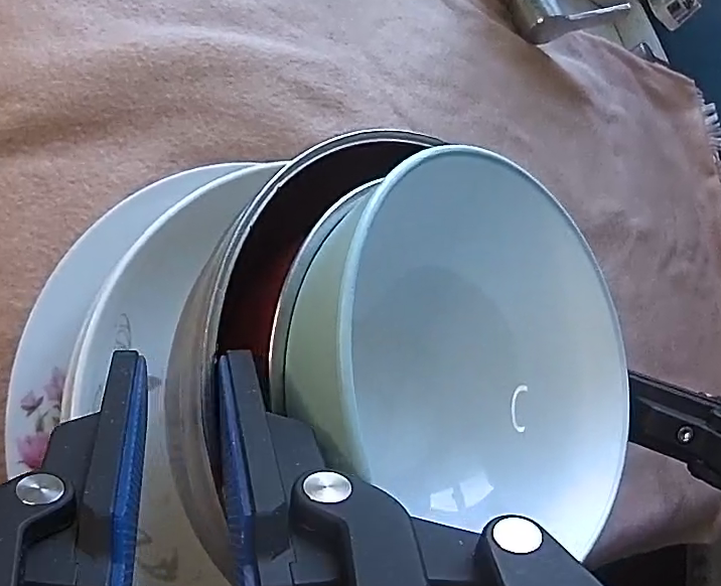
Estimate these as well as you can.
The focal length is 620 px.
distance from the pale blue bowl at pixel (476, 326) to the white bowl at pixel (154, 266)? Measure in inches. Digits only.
3.6
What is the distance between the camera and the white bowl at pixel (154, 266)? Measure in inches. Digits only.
6.6
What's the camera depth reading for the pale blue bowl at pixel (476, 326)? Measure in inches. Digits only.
6.8
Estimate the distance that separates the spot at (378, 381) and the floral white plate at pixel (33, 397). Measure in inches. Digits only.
3.9
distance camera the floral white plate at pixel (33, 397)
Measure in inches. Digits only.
6.3
